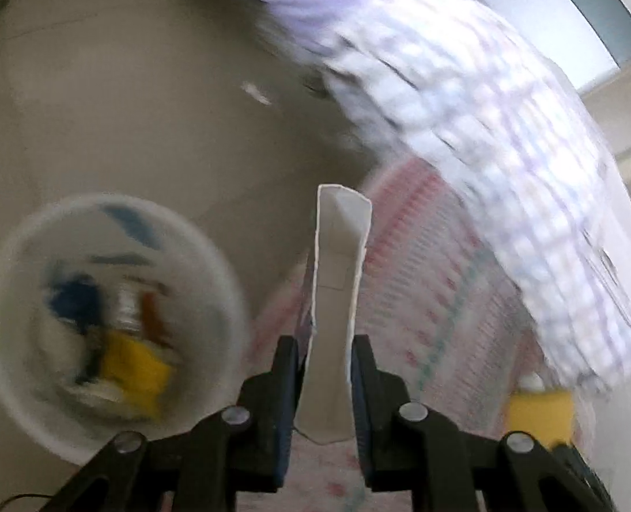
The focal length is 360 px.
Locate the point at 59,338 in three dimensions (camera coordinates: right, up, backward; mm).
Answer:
(-235, -75, -255)

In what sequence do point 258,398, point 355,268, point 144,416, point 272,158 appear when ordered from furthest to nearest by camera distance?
point 272,158
point 144,416
point 355,268
point 258,398

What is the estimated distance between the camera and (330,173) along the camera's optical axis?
2.613 feet

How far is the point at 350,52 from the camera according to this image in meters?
0.41

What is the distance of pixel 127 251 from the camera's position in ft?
0.90

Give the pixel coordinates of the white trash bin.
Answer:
(9, 397)

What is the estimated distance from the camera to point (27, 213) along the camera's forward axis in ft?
1.34

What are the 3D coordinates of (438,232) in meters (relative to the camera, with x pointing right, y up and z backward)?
(0.143, 0.027, -0.395)

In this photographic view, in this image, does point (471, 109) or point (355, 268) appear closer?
point (355, 268)

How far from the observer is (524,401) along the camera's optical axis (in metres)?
0.25

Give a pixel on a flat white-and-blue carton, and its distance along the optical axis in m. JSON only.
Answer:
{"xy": [337, 299], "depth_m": 0.124}

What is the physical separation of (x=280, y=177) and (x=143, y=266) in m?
0.46

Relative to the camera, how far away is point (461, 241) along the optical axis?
415mm

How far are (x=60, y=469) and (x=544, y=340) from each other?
70.7 centimetres

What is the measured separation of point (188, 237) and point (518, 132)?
0.42 meters

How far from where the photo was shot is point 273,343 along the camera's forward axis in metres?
0.25

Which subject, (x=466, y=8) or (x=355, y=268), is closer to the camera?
(x=355, y=268)

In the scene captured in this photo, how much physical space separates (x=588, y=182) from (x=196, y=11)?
3.129ft

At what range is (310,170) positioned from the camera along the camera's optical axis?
76.5cm
